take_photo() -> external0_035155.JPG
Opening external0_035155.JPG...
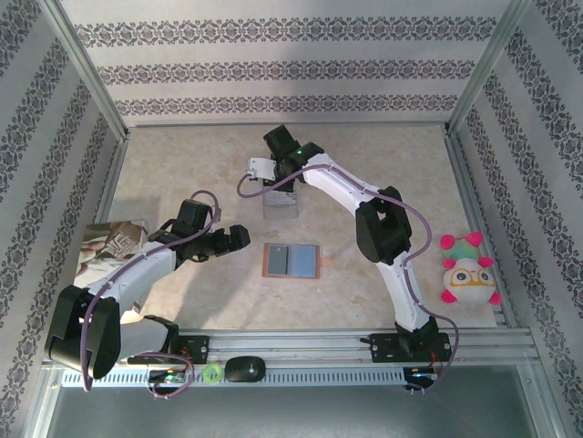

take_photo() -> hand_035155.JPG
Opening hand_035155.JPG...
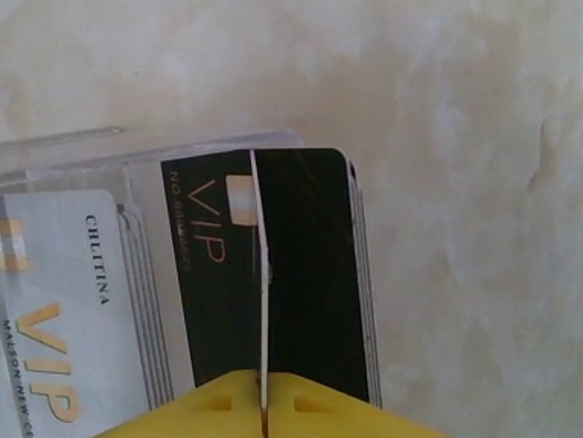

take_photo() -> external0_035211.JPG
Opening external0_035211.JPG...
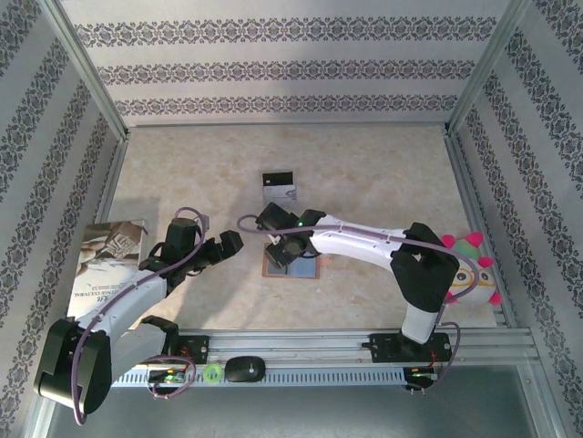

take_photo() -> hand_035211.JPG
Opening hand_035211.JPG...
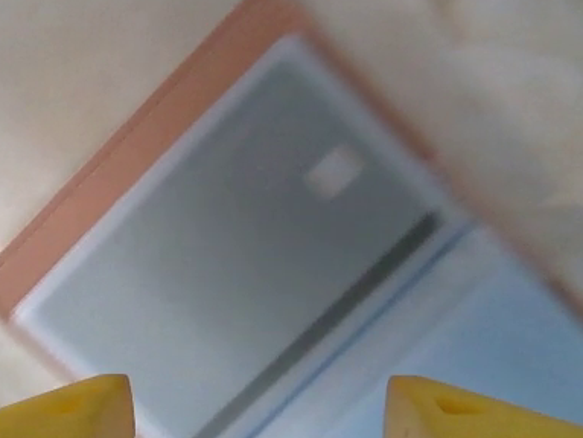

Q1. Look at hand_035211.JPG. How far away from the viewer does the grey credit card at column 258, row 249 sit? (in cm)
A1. About 14.2 cm.

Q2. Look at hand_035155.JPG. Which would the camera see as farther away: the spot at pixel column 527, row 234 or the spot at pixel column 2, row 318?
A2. The spot at pixel column 527, row 234.

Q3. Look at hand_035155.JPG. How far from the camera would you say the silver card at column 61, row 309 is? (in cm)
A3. About 11.9 cm.

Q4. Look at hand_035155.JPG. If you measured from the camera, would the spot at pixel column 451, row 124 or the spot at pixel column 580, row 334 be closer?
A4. The spot at pixel column 451, row 124.

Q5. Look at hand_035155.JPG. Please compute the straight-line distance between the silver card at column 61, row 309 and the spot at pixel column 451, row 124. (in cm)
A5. About 15.7 cm.

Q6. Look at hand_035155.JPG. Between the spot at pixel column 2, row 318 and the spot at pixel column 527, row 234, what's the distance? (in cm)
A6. About 20.3 cm.

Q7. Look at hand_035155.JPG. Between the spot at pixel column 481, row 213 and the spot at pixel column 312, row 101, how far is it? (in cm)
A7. About 8.7 cm.

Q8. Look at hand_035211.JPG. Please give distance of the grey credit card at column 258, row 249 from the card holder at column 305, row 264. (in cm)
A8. About 1.2 cm.

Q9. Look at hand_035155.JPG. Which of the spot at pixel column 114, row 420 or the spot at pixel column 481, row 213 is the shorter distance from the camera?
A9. The spot at pixel column 114, row 420.

